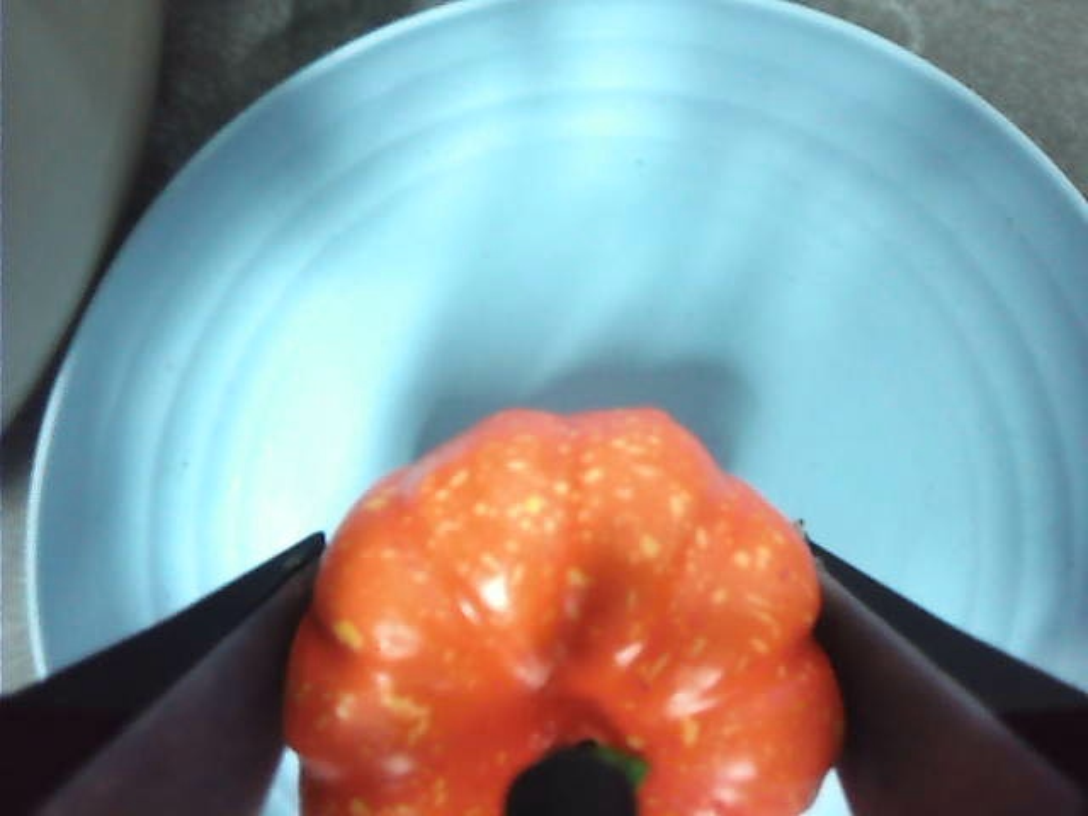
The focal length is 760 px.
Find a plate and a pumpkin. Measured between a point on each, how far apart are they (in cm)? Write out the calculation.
Plate: at (561, 223), depth ~ 15.2 cm
Pumpkin: at (561, 580), depth ~ 9.1 cm
Difference in the image plane ~ 5.7 cm
Depth difference = 15.2 - 9.1 = 6.1 cm
Straight-line distance = sqrt(difference in the image plane**2 + depth difference**2) = sqrt(5.7**2 + 6.1**2) = 8.3 cm
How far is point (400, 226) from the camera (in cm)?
15.0
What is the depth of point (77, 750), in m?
0.069
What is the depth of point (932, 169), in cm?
13.6
